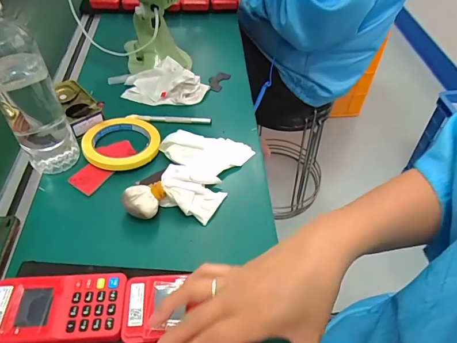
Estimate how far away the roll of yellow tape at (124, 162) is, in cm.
48.5
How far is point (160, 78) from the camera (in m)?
0.55
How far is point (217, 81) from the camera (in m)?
0.59
